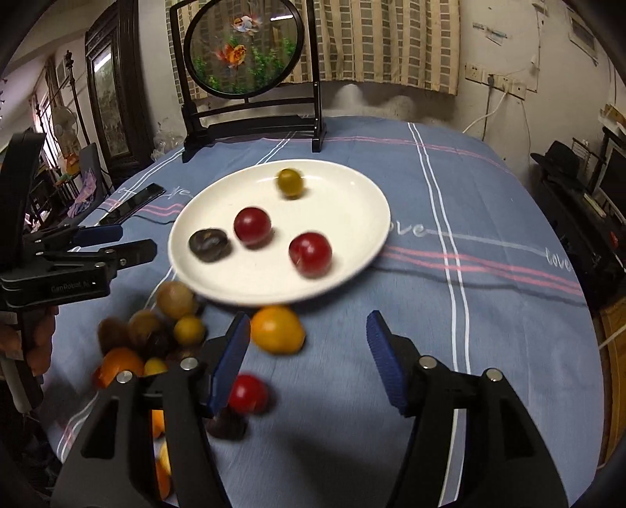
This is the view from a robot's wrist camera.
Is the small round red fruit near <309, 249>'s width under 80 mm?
Yes
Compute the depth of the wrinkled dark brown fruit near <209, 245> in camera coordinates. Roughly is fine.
238 mm
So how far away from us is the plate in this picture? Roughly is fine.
298 mm
